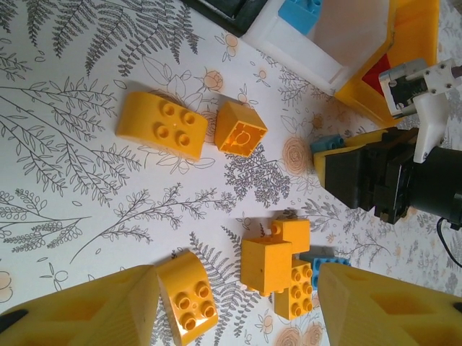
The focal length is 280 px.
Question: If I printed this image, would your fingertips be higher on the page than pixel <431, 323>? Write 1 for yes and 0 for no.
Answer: 1.

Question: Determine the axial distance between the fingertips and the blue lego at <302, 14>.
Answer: Roughly 19 cm ahead of the tips.

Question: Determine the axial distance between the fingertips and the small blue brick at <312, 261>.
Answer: Roughly 15 cm ahead of the tips.

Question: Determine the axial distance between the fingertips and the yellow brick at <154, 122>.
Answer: Roughly 11 cm ahead of the tips.

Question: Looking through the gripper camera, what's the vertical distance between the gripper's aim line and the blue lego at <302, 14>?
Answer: Shift 9 cm up to line up.

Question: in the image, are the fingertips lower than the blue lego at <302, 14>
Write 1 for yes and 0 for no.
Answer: 1.

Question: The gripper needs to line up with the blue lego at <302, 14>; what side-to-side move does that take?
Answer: 5 cm to the right or so.

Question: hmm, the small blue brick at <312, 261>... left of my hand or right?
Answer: Right.

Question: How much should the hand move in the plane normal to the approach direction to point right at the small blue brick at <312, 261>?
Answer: You'd move 8 cm to the right and 13 cm down.

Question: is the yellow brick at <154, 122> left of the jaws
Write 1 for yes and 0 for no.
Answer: 1

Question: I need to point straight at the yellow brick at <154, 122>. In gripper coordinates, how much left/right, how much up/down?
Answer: To line the gripper up with the yellow brick at <154, 122> in its own frame, it should move 5 cm to the left and 2 cm up.

